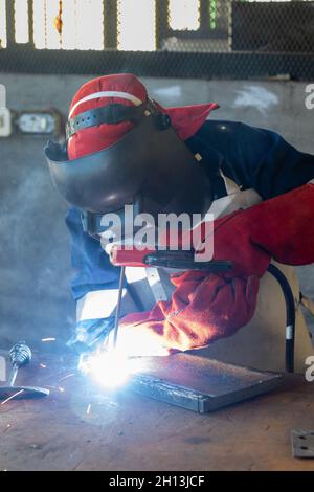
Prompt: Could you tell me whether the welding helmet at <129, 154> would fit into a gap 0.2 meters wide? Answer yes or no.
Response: No

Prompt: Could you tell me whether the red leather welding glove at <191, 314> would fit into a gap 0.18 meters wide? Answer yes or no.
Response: Yes

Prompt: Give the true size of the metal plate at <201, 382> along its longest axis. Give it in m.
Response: 0.25

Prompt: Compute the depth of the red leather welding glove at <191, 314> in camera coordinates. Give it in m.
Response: 1.97

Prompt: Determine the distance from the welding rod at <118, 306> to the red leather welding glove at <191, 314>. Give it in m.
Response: 0.13

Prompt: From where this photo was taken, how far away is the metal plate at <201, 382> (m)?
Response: 1.88

